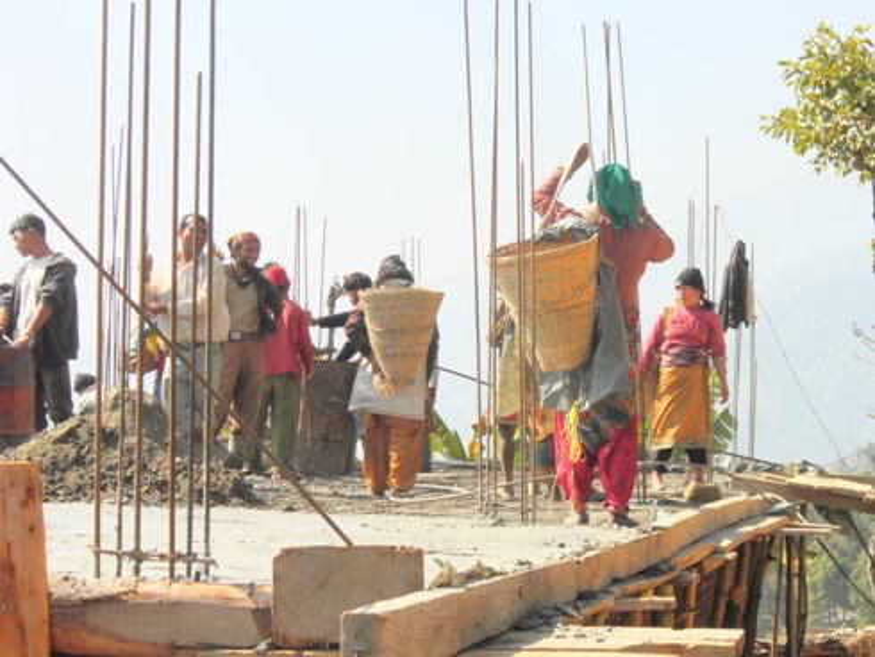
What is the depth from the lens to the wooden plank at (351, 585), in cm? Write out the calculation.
Opposite edges: (272, 588), (423, 588)
True size parallel to the image plane ≈ 33.3 cm
Apparent size = 423 - 272 = 151 px
Focal length ≈ 3430 px
Depth = focal length · true size / apparent size = 3430 · 33.3 / 151 = 756.4 cm
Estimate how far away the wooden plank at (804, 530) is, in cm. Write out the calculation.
Opposite edges: (778, 530), (836, 530)
True size parallel to the image plane ≈ 25.3 cm
Apparent size = 836 - 778 = 58 px
Depth = focal length · true size / apparent size = 3430 · 25.3 / 58 = 1496.2 cm
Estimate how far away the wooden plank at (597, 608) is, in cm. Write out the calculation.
Opposite edges: (579, 613), (615, 600)
True size parallel to the image plane ≈ 10.4 cm
Apparent size = √((615 - 579)² + (613 - 600)²) = 38 px
Depth = focal length · true size / apparent size = 3430 · 10.4 / 38 = 938.7 cm
